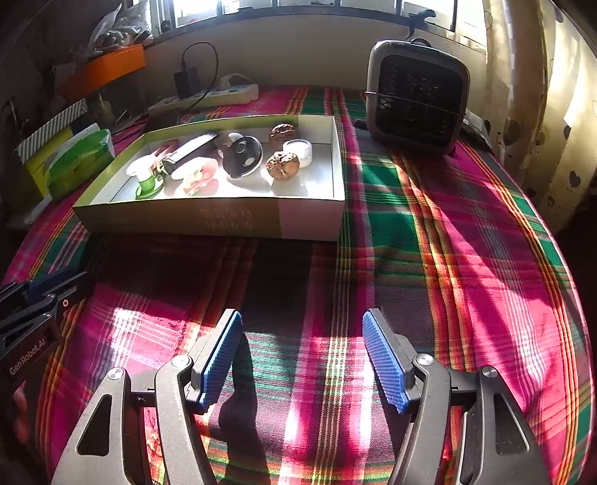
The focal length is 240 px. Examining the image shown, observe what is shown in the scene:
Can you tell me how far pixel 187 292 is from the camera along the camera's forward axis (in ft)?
0.442

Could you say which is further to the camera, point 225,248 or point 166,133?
point 166,133

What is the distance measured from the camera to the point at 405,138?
0.780 ft

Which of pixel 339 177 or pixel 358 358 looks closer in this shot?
pixel 358 358

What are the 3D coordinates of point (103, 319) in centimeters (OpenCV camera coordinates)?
(-13.7, 5.2, 11.8)

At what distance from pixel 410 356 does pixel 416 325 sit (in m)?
0.051

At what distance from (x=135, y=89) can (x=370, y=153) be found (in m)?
0.652

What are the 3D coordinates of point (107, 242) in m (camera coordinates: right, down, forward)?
(-0.173, -0.002, 0.164)

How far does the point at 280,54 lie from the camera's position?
16.76 inches

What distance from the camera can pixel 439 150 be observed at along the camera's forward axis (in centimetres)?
23.1

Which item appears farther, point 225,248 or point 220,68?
point 220,68

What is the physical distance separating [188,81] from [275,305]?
0.493 m

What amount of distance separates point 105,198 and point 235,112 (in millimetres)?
248

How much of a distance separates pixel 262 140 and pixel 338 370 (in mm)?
236

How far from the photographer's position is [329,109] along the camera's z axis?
0.348 m

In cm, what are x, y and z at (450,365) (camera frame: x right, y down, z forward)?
(8.5, 6.7, 9.9)

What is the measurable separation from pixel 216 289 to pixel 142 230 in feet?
0.296

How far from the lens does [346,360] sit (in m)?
0.108

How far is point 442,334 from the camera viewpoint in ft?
0.367

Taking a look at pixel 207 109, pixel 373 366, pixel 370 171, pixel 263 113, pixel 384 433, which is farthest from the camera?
pixel 207 109

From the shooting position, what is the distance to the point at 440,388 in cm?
5.5

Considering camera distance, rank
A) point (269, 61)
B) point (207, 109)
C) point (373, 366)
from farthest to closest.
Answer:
point (269, 61)
point (207, 109)
point (373, 366)

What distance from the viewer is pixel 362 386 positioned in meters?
0.098
